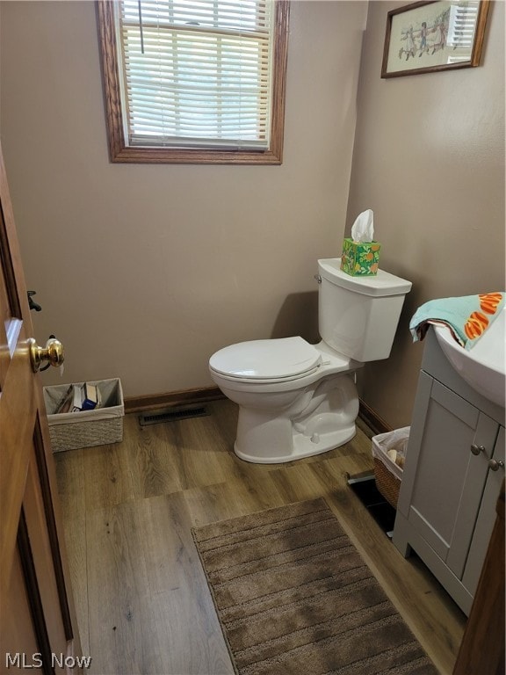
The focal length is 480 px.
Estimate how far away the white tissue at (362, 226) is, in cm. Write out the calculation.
Opposite edges: (366, 209), (366, 243)
Real size ~ 14.4 cm
Size in the image = 243 - 209 = 34 px
Depth = focal length * real size / size in the image = 480 * 14.4 / 34 = 203.3 cm
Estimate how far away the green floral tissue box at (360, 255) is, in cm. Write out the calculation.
Opposite edges: (341, 257), (379, 257)
Real size ~ 16.5 cm
Size in the image = 379 - 341 = 38 px
Depth = focal length * real size / size in the image = 480 * 16.5 / 38 = 208.4 cm
